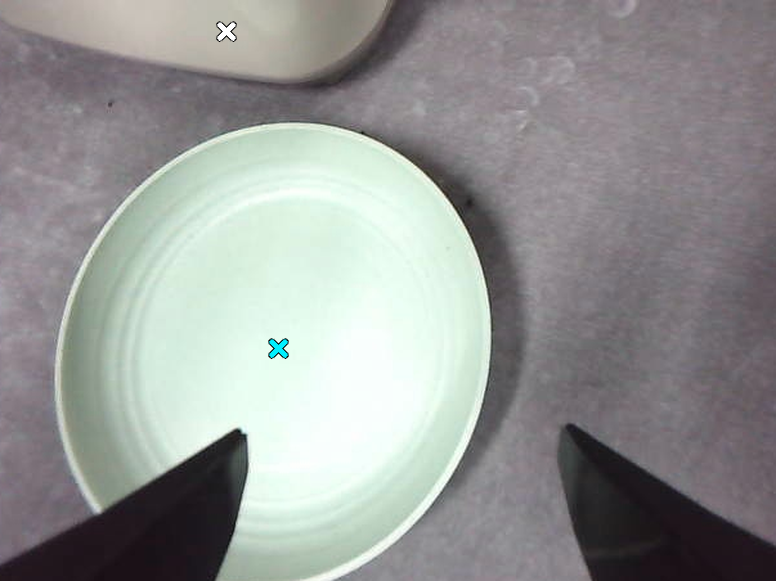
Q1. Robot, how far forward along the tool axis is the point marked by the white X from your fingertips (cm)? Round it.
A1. 17 cm

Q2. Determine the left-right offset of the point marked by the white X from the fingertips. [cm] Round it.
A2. Left: 8 cm

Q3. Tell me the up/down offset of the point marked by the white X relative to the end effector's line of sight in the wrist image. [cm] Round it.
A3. Up: 9 cm

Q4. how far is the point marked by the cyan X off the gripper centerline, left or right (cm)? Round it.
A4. Left: 6 cm

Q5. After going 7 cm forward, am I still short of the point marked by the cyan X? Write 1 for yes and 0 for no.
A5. 1

